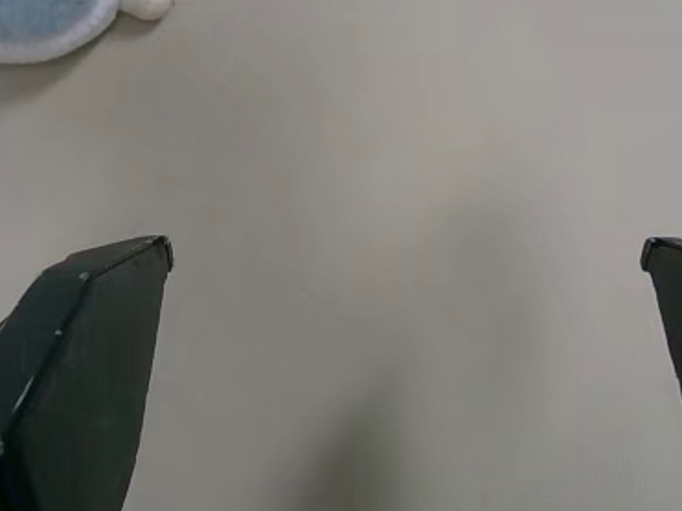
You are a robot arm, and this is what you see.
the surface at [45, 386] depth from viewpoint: 0.064 metres
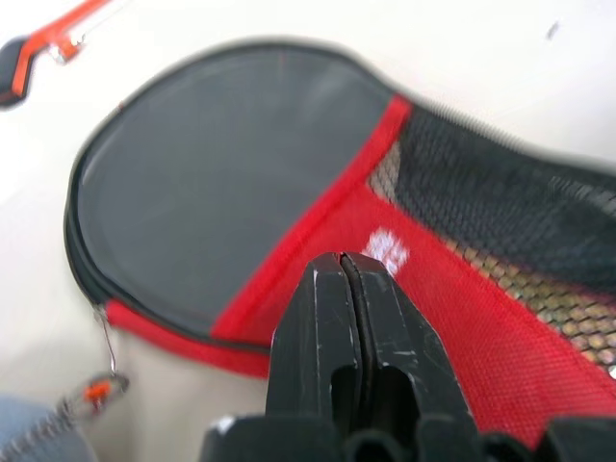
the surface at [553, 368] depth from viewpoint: 0.090 metres
